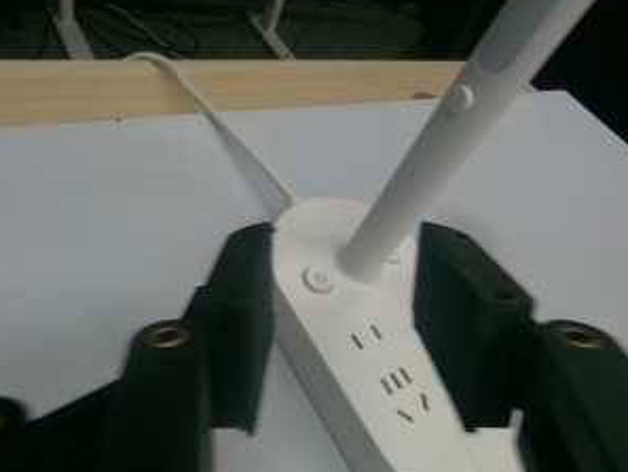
Which is more close to camera, pixel [555, 102] or pixel [70, 39]?
Answer:
pixel [555, 102]
Point to a slanted stem, then give the depth in cm.
Answer:
[426, 176], 19.1 centimetres
Please tell me the depth of pixel [322, 32] as seen from the camera.
Answer:
roughly 197.1 centimetres
